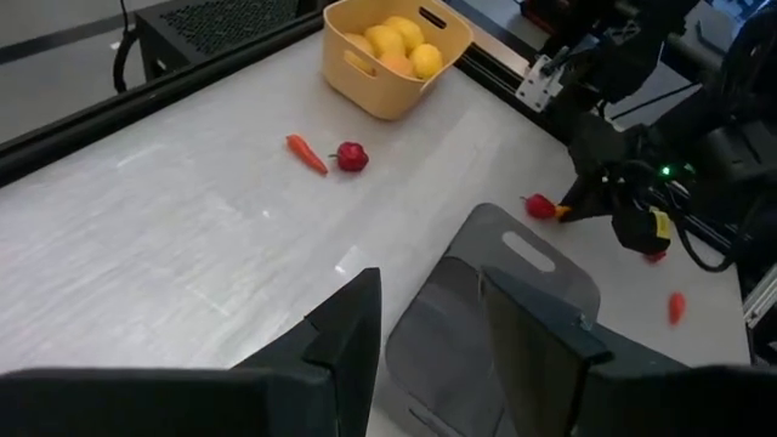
the terracotta basket at x=386, y=92 left-right offset from the jaws - Left: 0.017 m
the red pepper at x=352, y=157 from gripper fingertips - 0.330 m
the terracotta basket at x=386, y=92 forward separation from the fingertips along the tool axis - 0.385 m
Cam view up-or-down from the gripper's centerline for the terracotta basket at x=386, y=92 - Up
L/R of the carrot stick at x=295, y=141 w.r.t. gripper - Left
